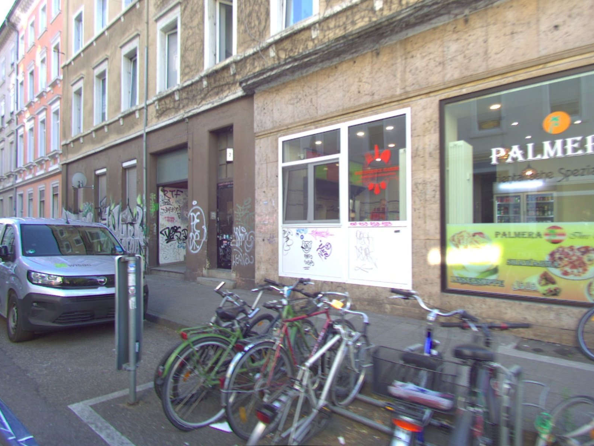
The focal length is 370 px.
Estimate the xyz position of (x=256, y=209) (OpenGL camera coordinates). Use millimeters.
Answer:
(-894, 292, -8057)

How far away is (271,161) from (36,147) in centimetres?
1864

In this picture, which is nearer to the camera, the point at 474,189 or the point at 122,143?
the point at 474,189

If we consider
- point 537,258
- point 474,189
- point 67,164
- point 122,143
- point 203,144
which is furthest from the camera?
point 67,164

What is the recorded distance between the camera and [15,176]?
73.9 feet

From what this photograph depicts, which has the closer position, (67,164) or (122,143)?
(122,143)

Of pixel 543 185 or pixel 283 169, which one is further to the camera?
pixel 543 185

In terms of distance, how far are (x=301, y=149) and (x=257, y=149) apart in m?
0.95

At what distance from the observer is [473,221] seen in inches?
220

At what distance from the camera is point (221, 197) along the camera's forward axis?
947cm

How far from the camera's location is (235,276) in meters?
8.62

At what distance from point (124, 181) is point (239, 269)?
22.7 ft

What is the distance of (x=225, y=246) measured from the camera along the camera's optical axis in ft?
30.8

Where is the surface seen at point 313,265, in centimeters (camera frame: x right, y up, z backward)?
(32, -78, -700)

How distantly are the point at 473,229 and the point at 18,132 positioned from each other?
26.9 m

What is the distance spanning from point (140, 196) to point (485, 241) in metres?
10.2

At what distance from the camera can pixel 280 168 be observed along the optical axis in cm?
755

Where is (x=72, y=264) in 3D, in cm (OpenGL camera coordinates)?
(-324, -58, -528)

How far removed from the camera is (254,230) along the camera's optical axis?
27.1 feet

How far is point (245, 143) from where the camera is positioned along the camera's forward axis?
8494 mm

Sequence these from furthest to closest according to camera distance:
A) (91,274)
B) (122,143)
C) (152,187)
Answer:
(122,143)
(152,187)
(91,274)

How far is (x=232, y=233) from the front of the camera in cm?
925

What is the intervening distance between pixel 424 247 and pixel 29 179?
2209 centimetres
